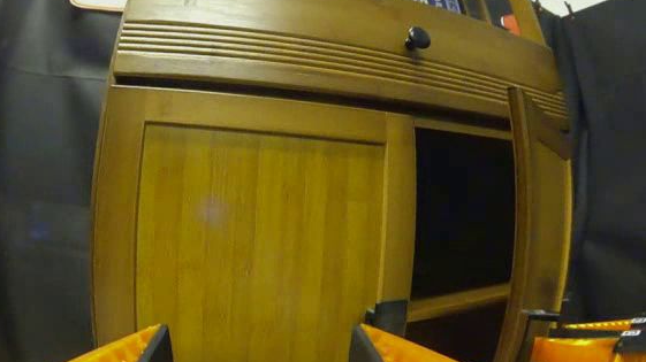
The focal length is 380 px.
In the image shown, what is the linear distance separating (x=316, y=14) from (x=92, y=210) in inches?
10.70

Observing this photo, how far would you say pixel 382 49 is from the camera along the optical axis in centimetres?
32.8

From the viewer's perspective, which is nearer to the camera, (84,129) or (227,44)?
(227,44)

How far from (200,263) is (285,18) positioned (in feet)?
0.806

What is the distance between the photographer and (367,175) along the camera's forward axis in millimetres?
311

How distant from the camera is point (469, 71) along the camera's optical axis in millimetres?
365

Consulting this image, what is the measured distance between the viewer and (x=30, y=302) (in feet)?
1.591

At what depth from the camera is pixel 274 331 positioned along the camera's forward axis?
0.896 feet

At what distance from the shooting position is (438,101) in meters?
0.340

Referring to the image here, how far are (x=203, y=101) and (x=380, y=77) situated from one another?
160mm

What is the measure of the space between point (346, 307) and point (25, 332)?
2.075ft

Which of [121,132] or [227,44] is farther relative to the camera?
[227,44]

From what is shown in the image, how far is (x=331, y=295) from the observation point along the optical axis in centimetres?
29.3

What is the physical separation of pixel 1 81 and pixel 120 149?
0.516 metres

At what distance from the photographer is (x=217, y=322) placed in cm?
25.6

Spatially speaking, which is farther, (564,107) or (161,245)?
(564,107)

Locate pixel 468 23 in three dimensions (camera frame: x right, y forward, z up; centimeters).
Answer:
(18.3, 38.2, 20.9)

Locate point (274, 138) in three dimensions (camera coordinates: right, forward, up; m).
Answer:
(-0.037, 0.282, 0.037)

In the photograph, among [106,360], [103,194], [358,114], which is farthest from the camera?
[358,114]

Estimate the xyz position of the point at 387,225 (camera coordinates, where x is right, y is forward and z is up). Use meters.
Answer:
(0.056, 0.313, -0.044)

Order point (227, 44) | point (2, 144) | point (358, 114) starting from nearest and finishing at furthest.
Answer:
1. point (227, 44)
2. point (358, 114)
3. point (2, 144)

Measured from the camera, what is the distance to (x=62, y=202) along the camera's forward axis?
1.754 ft

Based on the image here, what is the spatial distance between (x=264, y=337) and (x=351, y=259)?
102 millimetres
